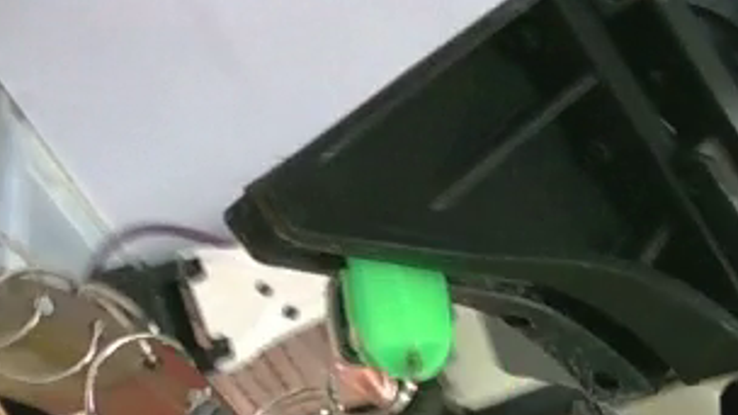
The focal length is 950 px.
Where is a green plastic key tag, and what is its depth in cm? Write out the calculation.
Pixel: (396, 311)
Endpoints: (396, 265), (396, 377)
Apparent size = 377 - 265 = 112 px
True size ~ 2.1 cm
Depth = focal length * true size / apparent size = 950 * 2.1 / 112 = 17.8 cm
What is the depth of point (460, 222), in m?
0.184
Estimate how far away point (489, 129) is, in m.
0.191
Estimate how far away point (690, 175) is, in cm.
20.3
